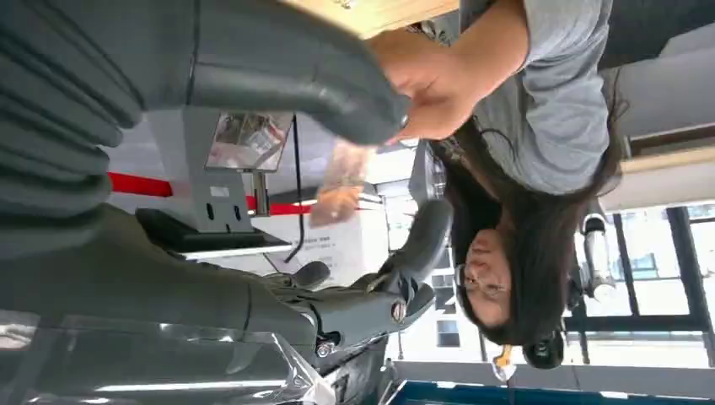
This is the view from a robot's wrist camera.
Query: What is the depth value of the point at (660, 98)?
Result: The camera is 92.0 in from the point at (660, 98).
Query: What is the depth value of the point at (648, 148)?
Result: The camera is 80.4 in from the point at (648, 148).
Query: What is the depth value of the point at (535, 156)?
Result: The camera is 21.2 in from the point at (535, 156).
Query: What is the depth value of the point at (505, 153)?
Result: The camera is 23.4 in from the point at (505, 153).
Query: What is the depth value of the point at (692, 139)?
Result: The camera is 77.2 in from the point at (692, 139).
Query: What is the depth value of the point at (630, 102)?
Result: The camera is 94.2 in from the point at (630, 102).
